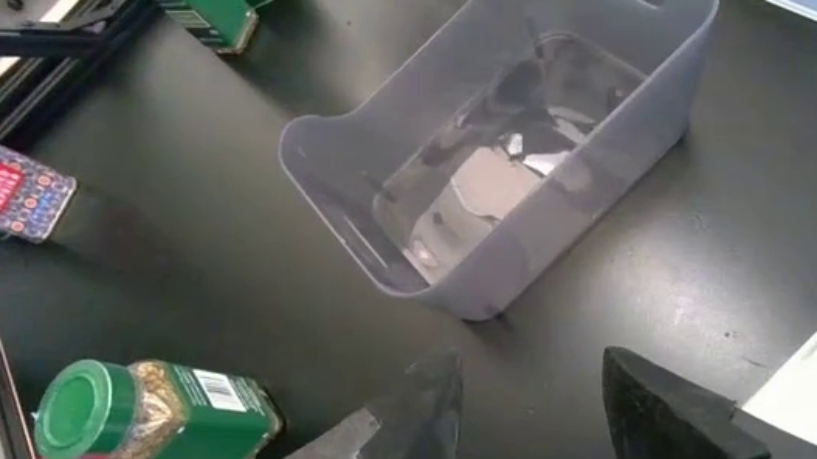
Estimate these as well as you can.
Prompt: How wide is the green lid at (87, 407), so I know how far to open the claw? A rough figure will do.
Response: That'd be about 43 millimeters.

